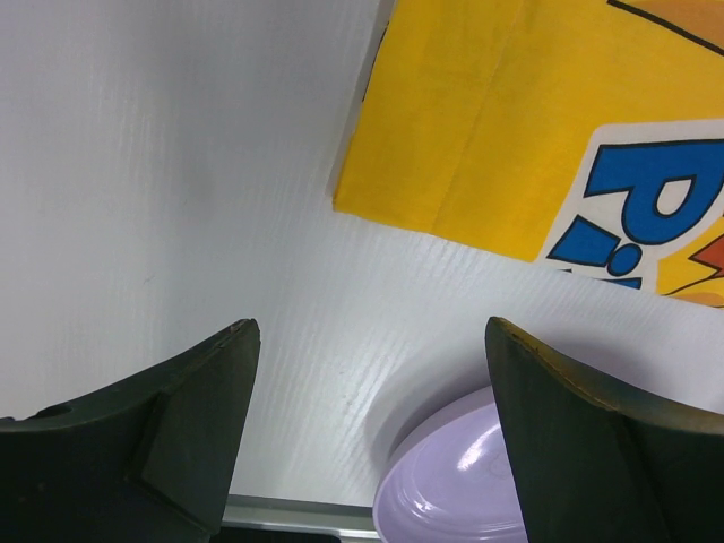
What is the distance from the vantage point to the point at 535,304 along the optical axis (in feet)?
0.73

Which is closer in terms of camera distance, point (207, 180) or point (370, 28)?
point (370, 28)

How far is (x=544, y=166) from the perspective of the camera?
18.1cm

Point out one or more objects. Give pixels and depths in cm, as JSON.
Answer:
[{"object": "plate", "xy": [475, 475], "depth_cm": 29.8}]

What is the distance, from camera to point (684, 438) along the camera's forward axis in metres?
0.05

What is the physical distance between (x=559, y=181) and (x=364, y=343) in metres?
0.12

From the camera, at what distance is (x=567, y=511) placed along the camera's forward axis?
0.09 m

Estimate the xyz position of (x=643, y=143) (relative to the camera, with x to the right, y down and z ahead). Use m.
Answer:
(0.113, -0.053, 0.179)

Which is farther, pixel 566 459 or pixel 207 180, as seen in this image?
pixel 207 180

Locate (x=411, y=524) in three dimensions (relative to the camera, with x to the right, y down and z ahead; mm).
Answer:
(30, 173, 301)

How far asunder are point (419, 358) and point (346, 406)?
0.05 metres

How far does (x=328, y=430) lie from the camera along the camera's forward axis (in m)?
0.26

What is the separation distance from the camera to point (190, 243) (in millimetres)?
186

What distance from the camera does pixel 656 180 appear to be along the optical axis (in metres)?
0.19

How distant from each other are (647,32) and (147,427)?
19.5 centimetres

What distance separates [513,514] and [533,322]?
0.607ft

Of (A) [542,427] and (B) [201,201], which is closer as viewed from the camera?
(A) [542,427]

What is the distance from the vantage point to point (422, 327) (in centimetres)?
22.4
